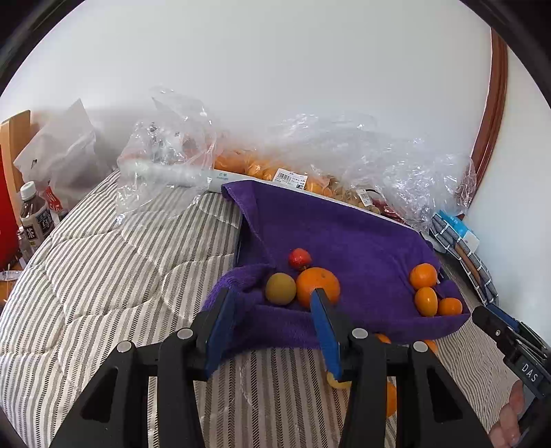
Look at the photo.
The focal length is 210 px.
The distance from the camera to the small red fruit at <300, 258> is 21.2 cm.
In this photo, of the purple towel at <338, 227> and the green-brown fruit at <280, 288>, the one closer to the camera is the green-brown fruit.
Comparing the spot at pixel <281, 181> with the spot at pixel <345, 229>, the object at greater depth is the spot at pixel <281, 181>.
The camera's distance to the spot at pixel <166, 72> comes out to 29.8 cm.
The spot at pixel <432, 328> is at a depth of 16.9 cm.
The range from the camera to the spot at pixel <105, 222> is 19.6 cm.
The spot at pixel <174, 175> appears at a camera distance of 24.5 cm.
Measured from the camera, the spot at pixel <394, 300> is 22.4 cm away.
